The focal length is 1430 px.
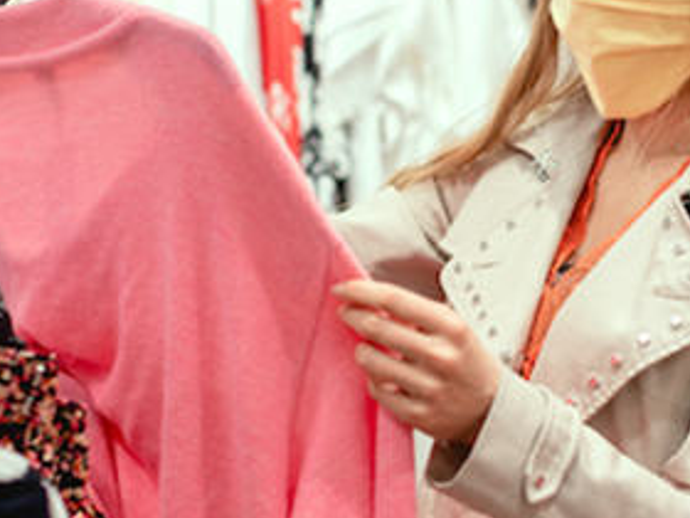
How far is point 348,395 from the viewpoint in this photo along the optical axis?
989 millimetres

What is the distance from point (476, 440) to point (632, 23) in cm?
46

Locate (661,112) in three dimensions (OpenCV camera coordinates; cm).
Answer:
(31, -14, 138)

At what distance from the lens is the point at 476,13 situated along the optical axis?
7.22 feet

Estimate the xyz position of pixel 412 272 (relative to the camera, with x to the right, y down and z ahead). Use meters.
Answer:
(0.07, 0.01, 1.53)

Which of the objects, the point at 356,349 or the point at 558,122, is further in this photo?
the point at 558,122

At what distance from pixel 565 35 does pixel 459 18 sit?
0.88 m

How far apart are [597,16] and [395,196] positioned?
32 centimetres

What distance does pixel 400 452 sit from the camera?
3.24 ft

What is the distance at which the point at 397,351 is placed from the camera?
0.96 m

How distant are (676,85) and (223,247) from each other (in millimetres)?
556

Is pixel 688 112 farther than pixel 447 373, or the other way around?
pixel 688 112

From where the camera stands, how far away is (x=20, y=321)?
103 centimetres

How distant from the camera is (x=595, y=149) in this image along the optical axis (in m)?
1.43

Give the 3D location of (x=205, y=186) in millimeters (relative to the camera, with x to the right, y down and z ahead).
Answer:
(-93, -49, 974)

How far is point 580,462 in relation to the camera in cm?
106

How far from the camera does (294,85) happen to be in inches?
84.7

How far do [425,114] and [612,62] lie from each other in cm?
86

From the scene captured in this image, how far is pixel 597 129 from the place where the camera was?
4.74 ft

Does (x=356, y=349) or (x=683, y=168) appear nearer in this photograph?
(x=356, y=349)

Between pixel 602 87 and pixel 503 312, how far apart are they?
0.24 m
